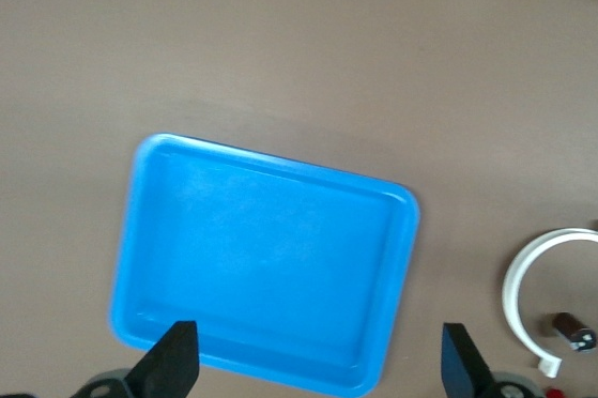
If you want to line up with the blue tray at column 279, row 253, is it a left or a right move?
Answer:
Left.
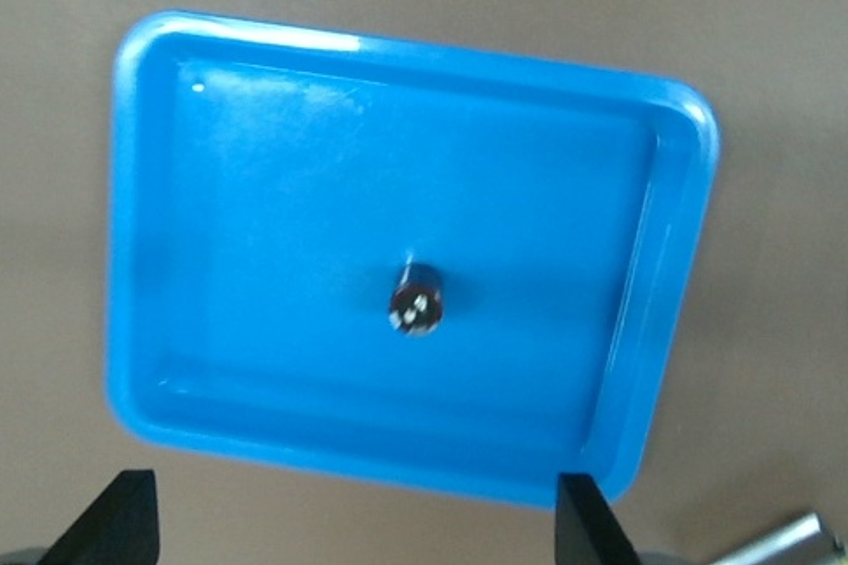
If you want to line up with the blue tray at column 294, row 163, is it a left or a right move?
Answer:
Left.
